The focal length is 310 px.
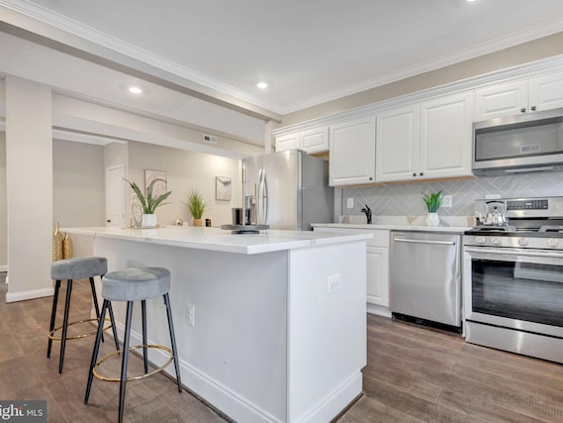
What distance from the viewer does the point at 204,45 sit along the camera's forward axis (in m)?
2.94

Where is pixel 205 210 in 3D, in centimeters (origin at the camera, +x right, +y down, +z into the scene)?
(-174, -2, 712)

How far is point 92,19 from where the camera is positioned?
8.40 ft

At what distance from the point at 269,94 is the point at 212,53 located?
109 centimetres

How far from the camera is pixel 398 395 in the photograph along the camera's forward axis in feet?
5.63

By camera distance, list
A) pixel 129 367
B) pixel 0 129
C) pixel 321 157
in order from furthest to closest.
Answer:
1. pixel 0 129
2. pixel 321 157
3. pixel 129 367

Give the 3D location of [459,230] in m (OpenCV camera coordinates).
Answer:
(1.50, 0.16, 2.51)

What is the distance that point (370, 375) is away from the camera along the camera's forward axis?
6.36 ft

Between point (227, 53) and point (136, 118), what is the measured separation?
2528 mm

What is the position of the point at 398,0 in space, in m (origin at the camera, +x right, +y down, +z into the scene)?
(0.87, -1.57, 2.24)

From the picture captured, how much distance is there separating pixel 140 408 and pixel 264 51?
3014 millimetres

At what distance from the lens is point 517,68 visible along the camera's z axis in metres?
2.42

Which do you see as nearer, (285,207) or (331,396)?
(331,396)

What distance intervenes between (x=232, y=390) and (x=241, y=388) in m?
0.08

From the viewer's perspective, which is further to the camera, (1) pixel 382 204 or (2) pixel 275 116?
(2) pixel 275 116

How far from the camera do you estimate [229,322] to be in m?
1.62

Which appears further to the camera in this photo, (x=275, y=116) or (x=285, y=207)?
(x=275, y=116)

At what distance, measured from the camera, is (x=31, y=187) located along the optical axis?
3.85 meters

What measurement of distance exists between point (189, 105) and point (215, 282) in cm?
353

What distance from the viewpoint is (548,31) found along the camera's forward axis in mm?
2451

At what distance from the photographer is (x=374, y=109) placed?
3.33m

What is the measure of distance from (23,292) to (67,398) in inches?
109

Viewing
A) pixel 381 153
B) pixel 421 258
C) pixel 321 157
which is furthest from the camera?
pixel 321 157
